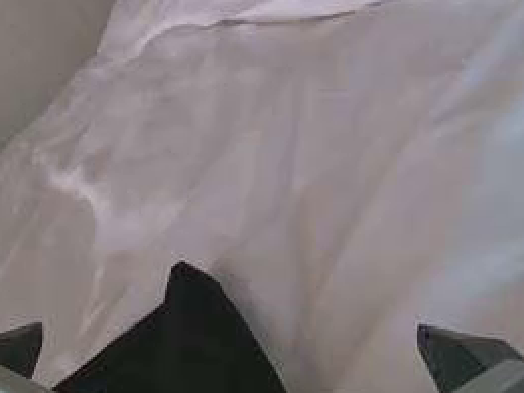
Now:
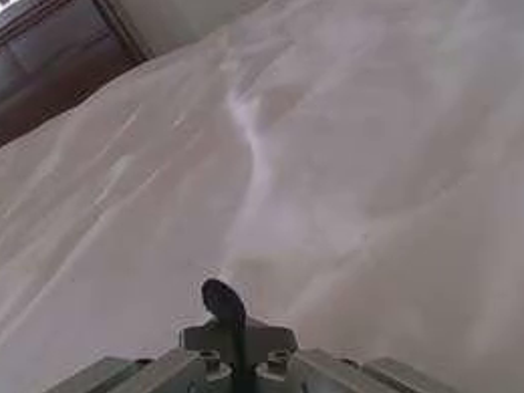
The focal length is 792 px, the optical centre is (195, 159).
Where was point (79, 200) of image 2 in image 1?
out of view
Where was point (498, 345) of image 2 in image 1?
[258, 214]
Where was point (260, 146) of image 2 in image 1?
[94, 192]
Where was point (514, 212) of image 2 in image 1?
[253, 157]
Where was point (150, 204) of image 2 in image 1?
[25, 259]
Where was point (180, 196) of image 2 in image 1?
[46, 245]
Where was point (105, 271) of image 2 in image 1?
[12, 306]
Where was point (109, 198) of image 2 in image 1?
out of view
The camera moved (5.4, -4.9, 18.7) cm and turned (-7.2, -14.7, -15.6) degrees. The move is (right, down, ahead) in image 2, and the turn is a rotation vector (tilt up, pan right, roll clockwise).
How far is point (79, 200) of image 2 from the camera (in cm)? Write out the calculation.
Same point in image 1: out of view, so can't triangulate
Depth ~ 66.0 cm
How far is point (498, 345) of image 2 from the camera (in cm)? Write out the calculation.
Same point in image 1: (258, 214)
Lens distortion: small
With the camera's turn undone = (258, 214) rotated by (7.2, 14.7, 15.6) degrees = (464, 160)
Disparity in y = 160 - 345 = -185 px
Pixels from centre = 160 - 159 = 1 px
Depth = (focal length * move down - pixels from centre * move ahead) / disparity = (792 * (-4.9) - 1 * 18.7) / (-185) = (-3880.8 - 18.7) / (-185) = -3899.5 / (-185) = 21.1 cm
